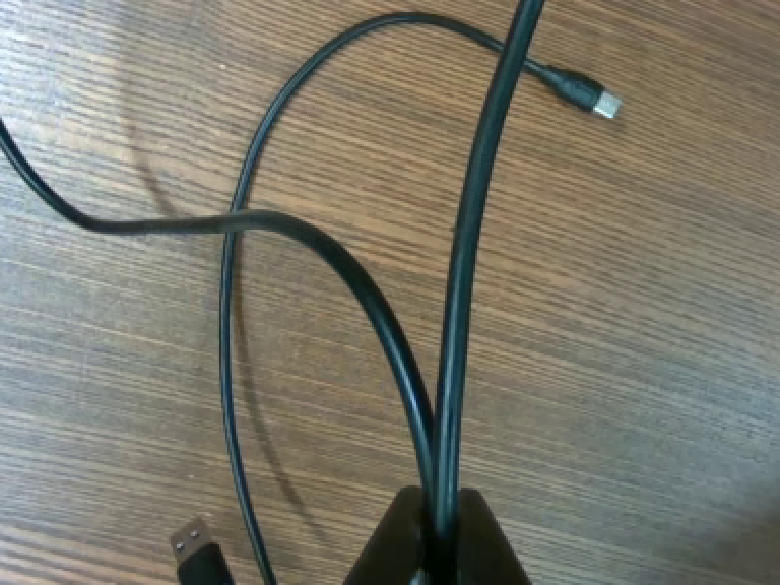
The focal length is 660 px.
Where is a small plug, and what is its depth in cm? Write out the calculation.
Position in the image: (577, 88)
Edge pixels: (542, 71), (619, 109)
Apparent size = √((619 − 542)² + (109 − 71)²) = 86 px
Actual size ≈ 3.2 cm
Depth = focal length × actual size / apparent size = 660 × 3.2 / 86 = 24.6 cm
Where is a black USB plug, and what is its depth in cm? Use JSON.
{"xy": [208, 583], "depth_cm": 22.4}
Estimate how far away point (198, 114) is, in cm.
22.0
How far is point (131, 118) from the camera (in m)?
0.217
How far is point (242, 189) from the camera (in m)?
0.223
